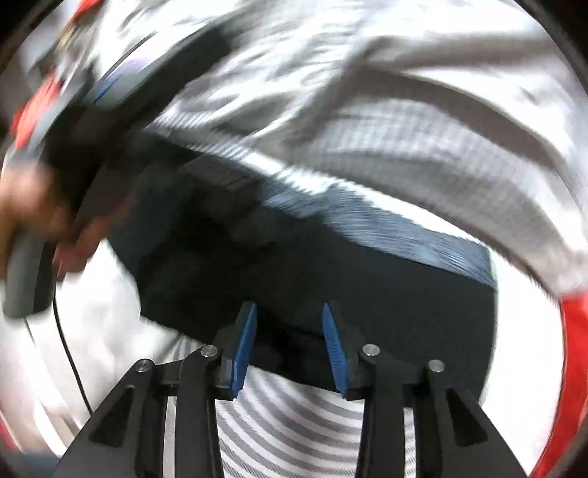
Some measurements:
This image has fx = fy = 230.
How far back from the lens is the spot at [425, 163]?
18.2 centimeters
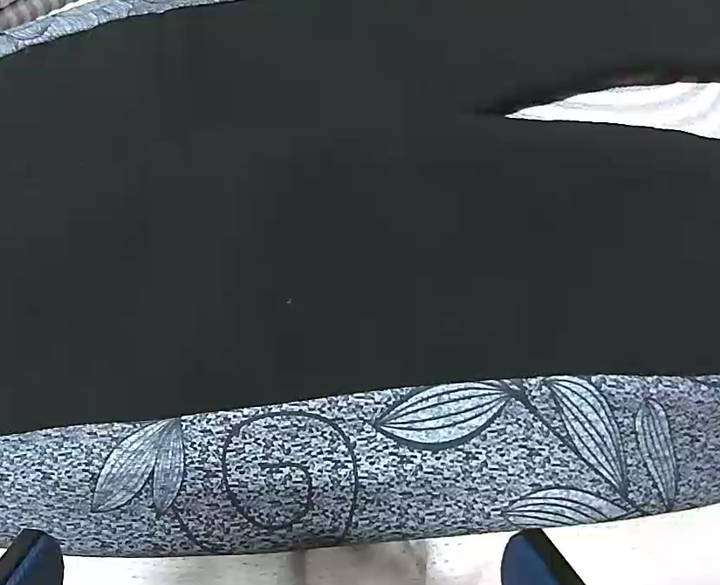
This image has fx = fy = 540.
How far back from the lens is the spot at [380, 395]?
19.7 centimeters
